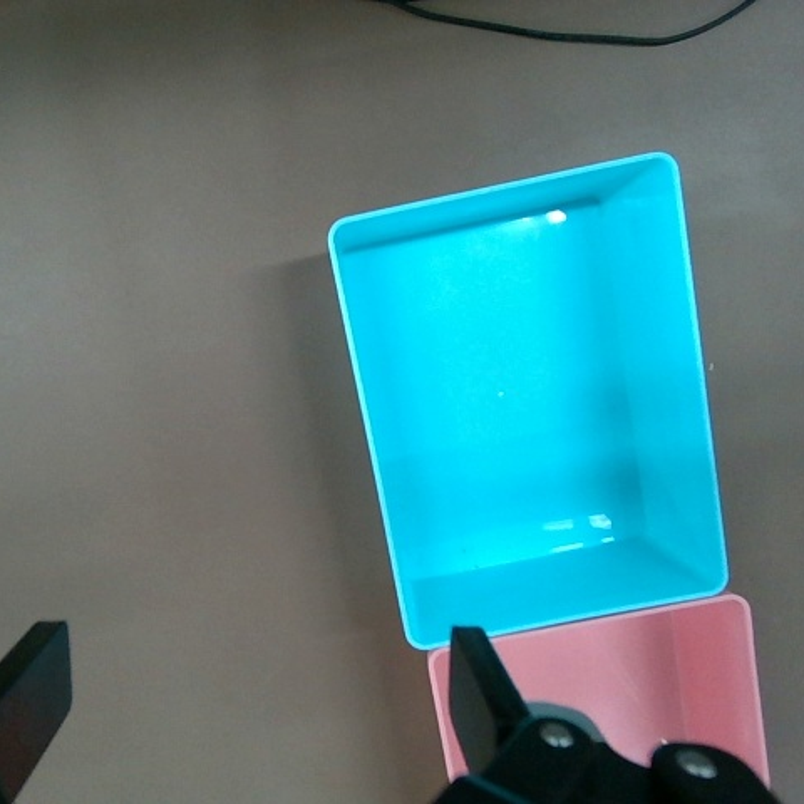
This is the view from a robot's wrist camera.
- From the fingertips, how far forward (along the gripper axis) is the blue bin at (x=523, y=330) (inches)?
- Roughly 15.3in ahead of the tips.
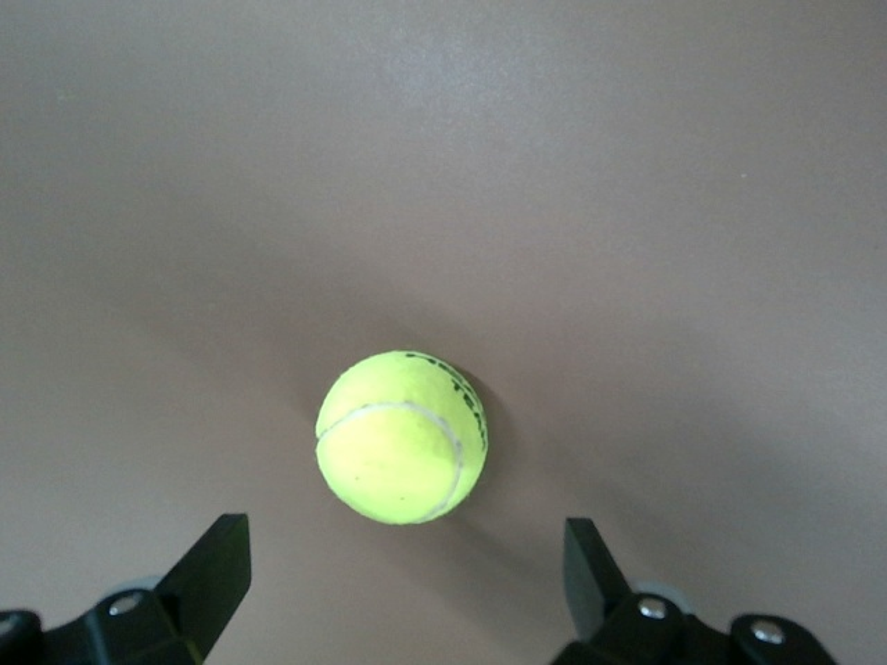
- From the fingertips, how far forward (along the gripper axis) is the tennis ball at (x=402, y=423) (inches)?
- Roughly 0.6in ahead of the tips.
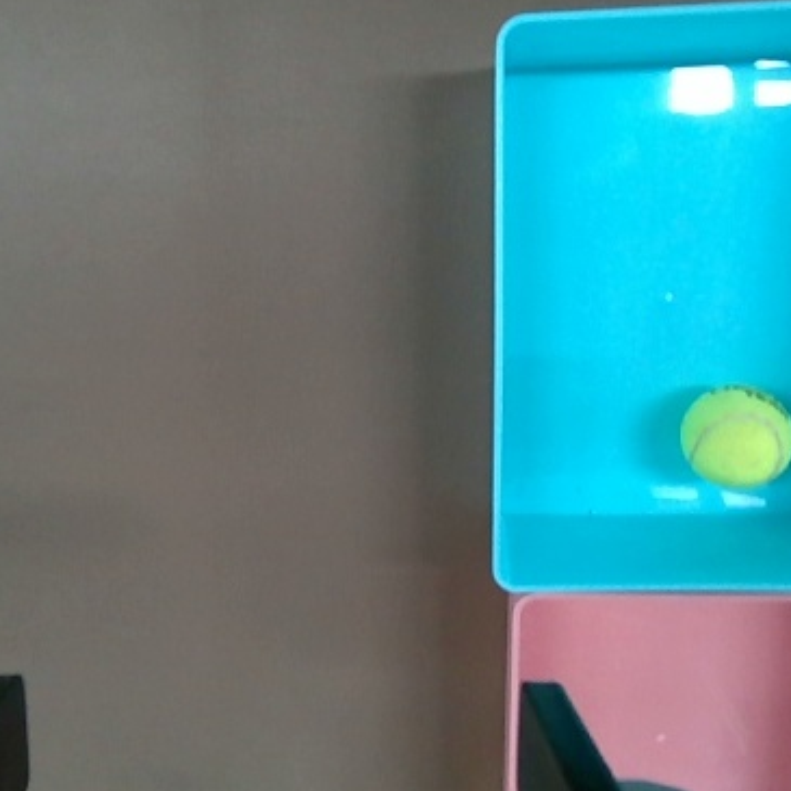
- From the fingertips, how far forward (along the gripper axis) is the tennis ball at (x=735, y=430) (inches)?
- Roughly 13.5in ahead of the tips.
